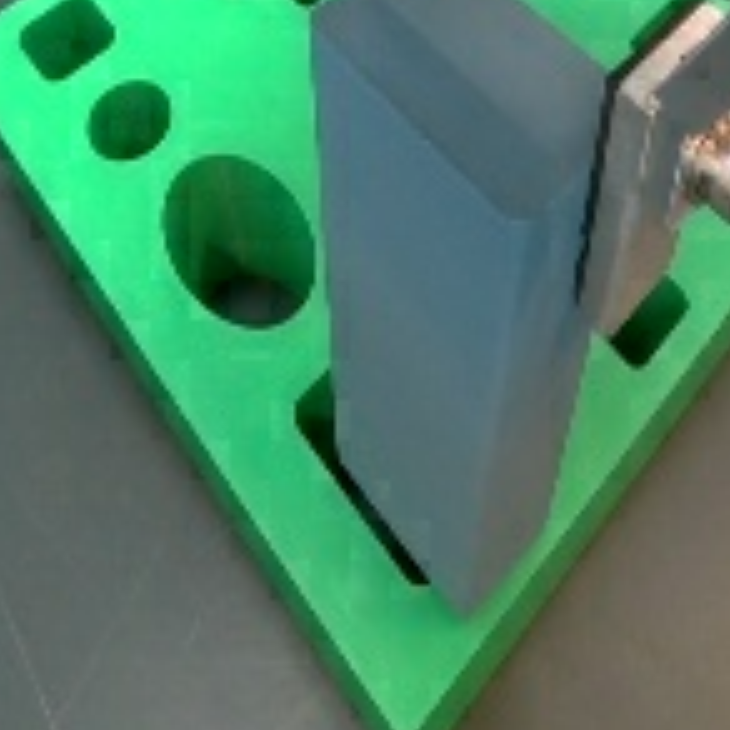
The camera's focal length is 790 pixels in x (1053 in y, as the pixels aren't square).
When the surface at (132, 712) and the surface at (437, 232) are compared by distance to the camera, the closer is the surface at (437, 232).
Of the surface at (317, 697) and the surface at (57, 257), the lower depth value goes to the surface at (317, 697).
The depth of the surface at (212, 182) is 25.8 centimeters.
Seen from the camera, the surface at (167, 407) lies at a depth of 24.7 centimeters.
